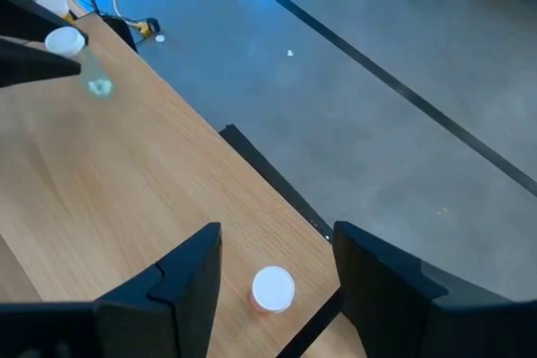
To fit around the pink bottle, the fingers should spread 2.7 centimeters.
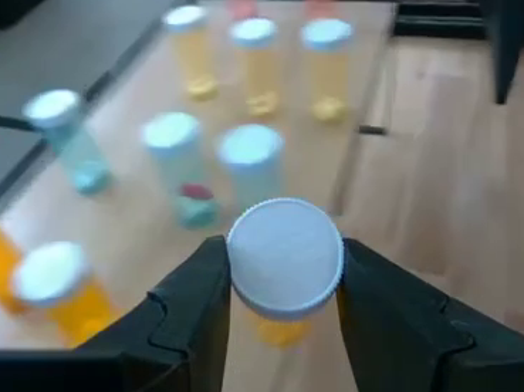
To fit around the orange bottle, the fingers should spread 2.5 centimeters.
